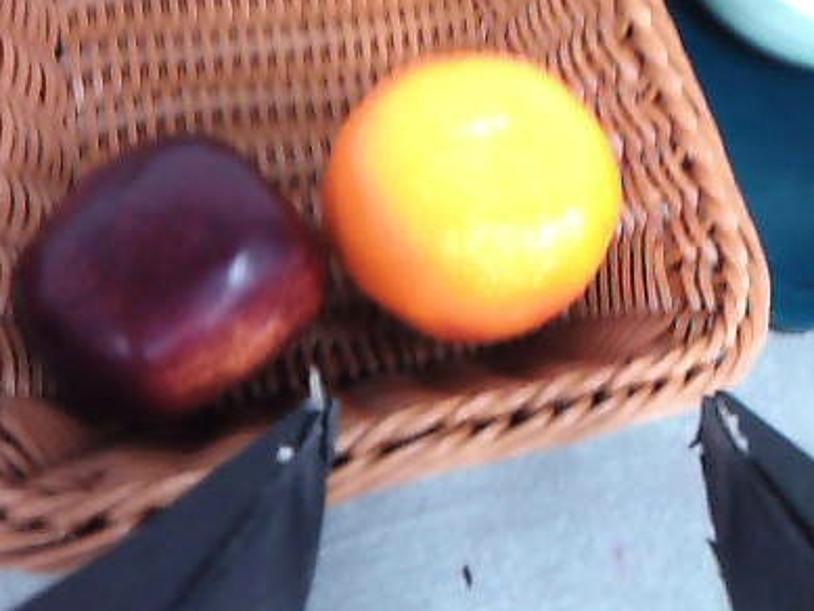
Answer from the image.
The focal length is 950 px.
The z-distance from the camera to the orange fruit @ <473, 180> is 226 mm.
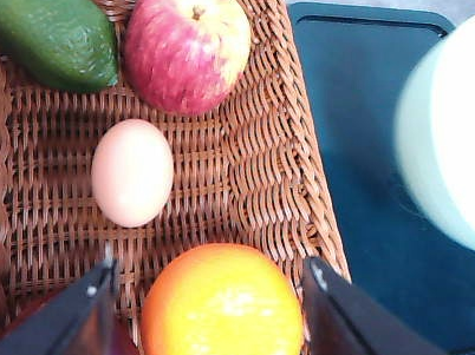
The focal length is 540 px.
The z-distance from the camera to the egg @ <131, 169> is 274 mm.
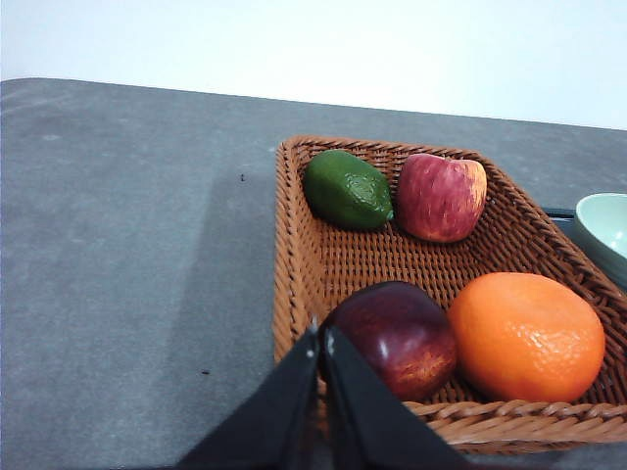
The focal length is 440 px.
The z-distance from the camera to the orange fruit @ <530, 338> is 211 mm.
